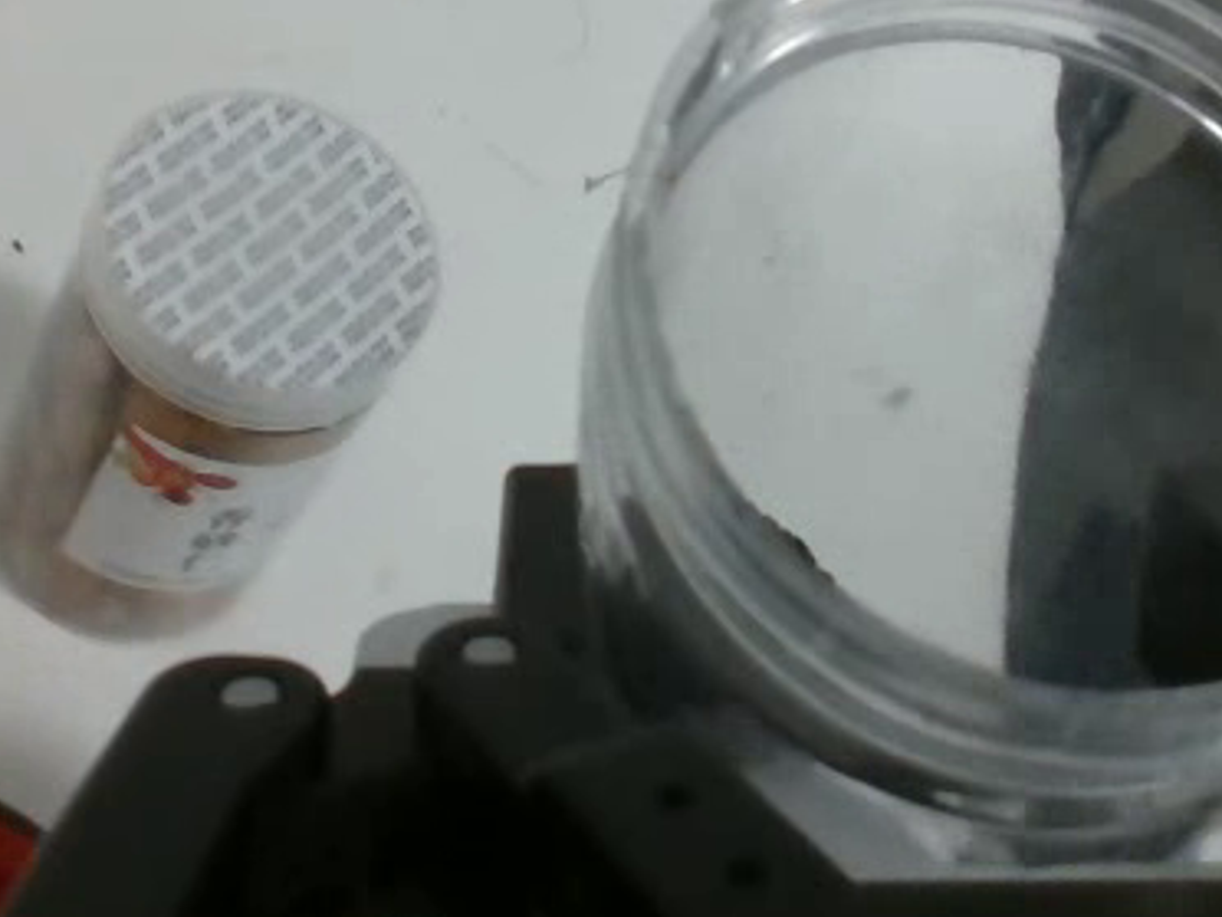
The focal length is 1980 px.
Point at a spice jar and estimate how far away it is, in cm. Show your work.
Location: (257, 277)
Endpoints: (69, 278), (328, 459)
Apparent size = √((328 - 69)² + (459 - 278)²) = 316 px
Physical size ≈ 5.7 cm
Depth = focal length · physical size / apparent size = 1980 · 5.7 / 316 = 35.7 cm
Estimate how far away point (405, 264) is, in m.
0.367
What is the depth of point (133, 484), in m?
0.377
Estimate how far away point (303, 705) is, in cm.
13.8
